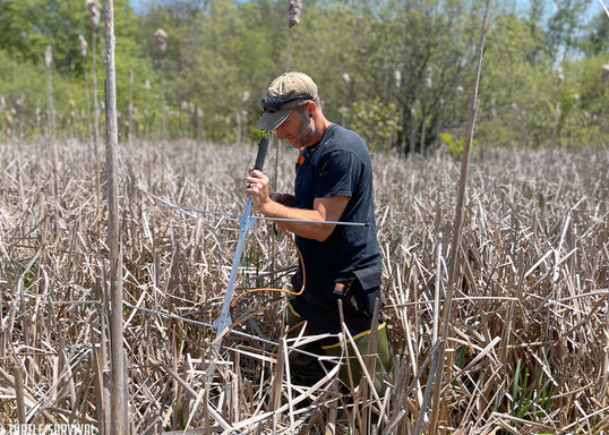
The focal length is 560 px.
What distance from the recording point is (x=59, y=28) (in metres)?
32.0

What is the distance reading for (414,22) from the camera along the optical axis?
12199 mm

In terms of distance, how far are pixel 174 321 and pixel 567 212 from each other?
8.14 feet

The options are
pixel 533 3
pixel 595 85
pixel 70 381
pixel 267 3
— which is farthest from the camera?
pixel 267 3

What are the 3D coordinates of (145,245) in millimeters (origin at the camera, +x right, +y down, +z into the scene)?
(-855, 149, 2969)

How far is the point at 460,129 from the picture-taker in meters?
12.8

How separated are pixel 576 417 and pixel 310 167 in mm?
1252

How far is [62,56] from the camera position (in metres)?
29.4

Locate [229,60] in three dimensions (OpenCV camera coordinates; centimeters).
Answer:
(-329, -685, 2430)

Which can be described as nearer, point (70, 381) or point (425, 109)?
point (70, 381)

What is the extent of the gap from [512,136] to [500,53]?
3.27 meters

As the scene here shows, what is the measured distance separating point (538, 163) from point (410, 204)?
5085 millimetres

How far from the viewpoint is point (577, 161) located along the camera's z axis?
28.7ft

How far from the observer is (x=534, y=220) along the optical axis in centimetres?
345

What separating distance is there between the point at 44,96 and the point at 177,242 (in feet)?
63.1

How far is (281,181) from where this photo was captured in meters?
5.56

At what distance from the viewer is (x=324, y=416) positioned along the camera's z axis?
204 cm

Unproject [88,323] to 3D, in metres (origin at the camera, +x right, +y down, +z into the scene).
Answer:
(-0.72, 0.35, 1.84)

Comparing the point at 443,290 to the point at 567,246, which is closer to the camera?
the point at 443,290

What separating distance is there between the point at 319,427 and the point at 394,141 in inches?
457

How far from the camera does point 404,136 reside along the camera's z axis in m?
12.8

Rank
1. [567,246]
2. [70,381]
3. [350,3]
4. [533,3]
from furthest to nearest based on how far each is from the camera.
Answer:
[533,3] > [350,3] > [567,246] > [70,381]

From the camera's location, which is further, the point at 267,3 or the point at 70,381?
the point at 267,3
